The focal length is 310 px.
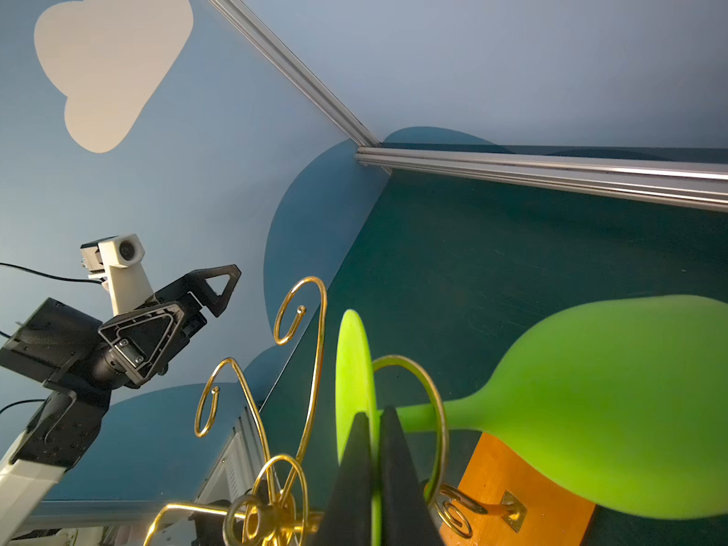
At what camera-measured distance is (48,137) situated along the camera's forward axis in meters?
0.507

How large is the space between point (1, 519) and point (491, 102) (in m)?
0.755

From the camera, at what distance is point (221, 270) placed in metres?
0.392

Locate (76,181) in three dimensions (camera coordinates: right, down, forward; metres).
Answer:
(-0.511, -0.154, 0.543)

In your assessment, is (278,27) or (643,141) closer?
(643,141)

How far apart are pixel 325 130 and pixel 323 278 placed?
36.6 centimetres

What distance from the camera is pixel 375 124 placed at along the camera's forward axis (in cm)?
69.3

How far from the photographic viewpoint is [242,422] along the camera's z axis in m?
0.853

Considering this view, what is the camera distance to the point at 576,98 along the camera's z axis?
1.092 feet

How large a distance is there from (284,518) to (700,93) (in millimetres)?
446

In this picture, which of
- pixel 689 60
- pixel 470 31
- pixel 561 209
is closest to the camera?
pixel 689 60

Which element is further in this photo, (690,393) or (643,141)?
(643,141)

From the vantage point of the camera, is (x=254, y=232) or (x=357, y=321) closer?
(x=357, y=321)

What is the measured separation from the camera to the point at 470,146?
540 millimetres

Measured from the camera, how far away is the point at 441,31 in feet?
1.152

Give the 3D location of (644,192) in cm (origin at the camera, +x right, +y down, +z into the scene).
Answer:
(30.4, -8.2, 32.1)

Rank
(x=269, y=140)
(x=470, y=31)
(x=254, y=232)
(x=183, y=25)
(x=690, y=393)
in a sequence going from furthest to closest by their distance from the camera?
(x=254, y=232)
(x=269, y=140)
(x=183, y=25)
(x=470, y=31)
(x=690, y=393)

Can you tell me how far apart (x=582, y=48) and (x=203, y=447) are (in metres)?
1.057

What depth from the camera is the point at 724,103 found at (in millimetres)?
254

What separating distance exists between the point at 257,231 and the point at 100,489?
2.142 ft

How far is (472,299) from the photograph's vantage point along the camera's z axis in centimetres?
49.9

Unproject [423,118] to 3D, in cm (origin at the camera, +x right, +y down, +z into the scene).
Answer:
(11.2, -27.1, 55.3)

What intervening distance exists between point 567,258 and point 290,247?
0.598 meters
